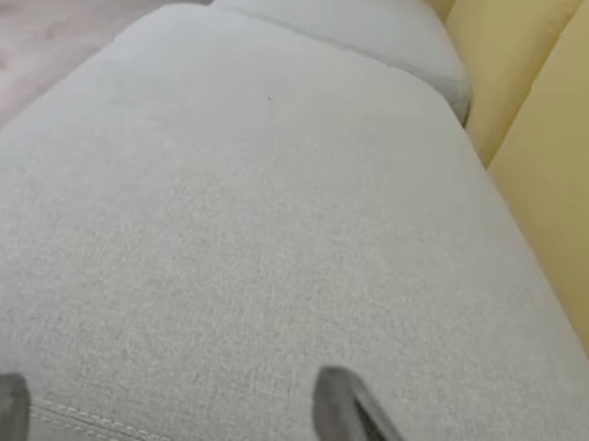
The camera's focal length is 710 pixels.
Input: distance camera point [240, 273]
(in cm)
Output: About 48.5 centimetres
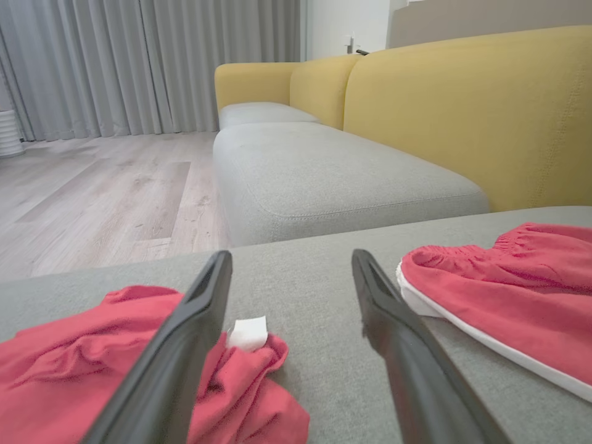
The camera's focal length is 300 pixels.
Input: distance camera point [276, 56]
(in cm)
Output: About 334.0 centimetres
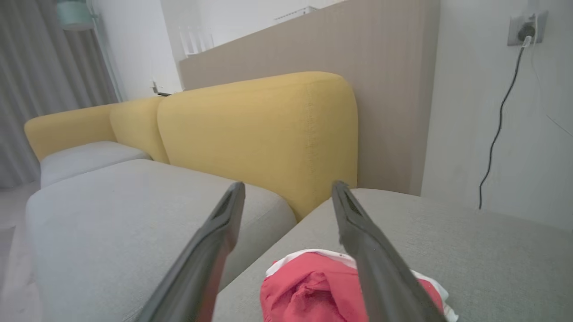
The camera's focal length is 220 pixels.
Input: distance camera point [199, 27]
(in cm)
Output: About 158.6 centimetres
